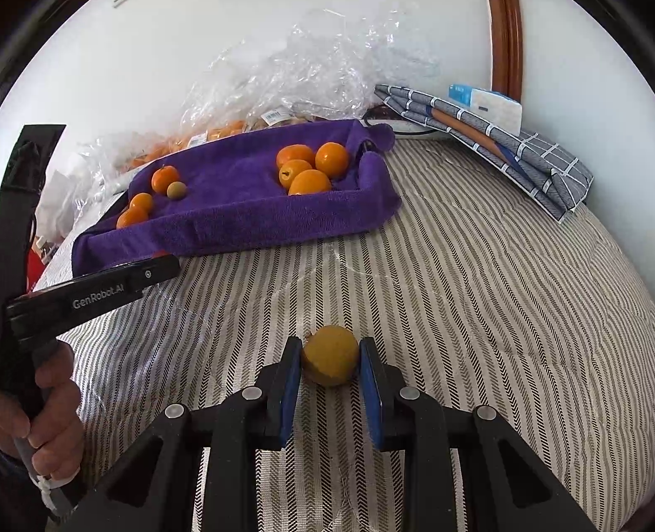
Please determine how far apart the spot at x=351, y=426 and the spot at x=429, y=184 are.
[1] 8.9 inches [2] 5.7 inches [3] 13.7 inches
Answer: [1]
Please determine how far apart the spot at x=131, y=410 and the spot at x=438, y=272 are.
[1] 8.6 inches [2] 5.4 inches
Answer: [1]
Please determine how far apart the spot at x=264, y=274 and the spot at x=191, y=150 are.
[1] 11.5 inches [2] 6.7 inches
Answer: [1]
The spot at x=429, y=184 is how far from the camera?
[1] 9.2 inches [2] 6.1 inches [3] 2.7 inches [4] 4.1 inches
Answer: [1]
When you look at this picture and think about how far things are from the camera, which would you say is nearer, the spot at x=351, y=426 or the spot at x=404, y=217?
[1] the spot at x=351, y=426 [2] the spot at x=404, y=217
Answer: [1]
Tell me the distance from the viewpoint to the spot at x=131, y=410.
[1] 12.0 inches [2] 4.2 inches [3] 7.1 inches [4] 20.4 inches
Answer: [2]
